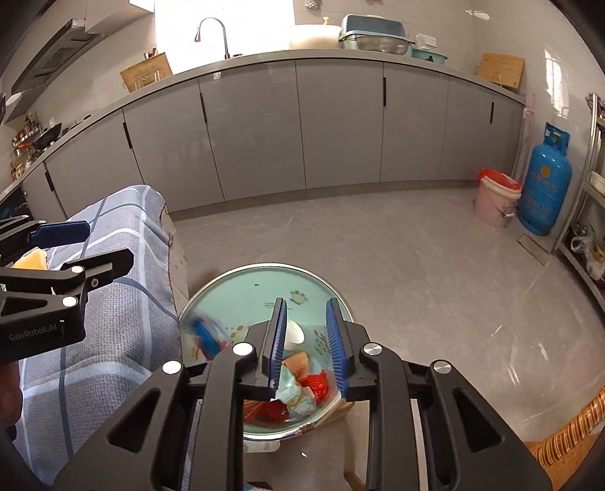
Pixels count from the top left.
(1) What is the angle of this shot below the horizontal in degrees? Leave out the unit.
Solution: 41
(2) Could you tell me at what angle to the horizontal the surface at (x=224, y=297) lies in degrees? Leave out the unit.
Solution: 78
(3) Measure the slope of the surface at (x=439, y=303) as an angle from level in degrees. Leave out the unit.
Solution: 0
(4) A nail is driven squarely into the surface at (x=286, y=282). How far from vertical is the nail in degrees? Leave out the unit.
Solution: 82
